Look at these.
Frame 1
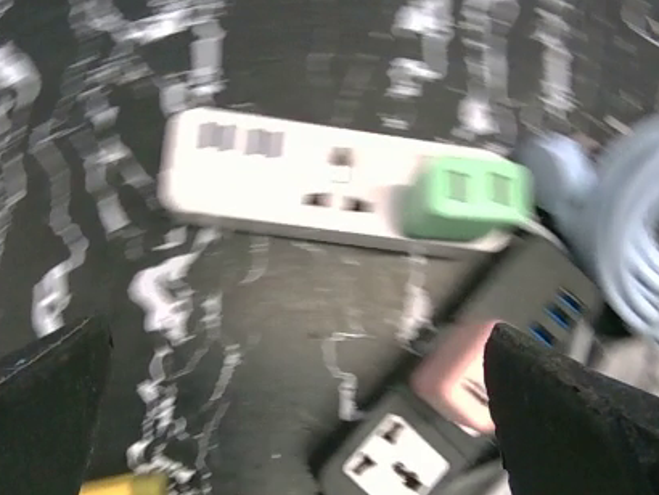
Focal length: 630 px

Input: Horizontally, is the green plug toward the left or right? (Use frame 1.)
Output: right
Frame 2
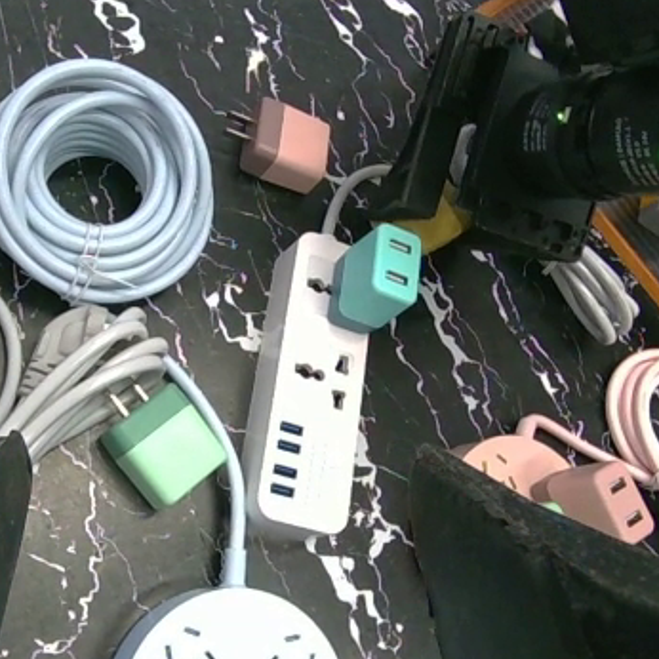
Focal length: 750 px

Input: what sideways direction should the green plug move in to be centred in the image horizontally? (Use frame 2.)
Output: right
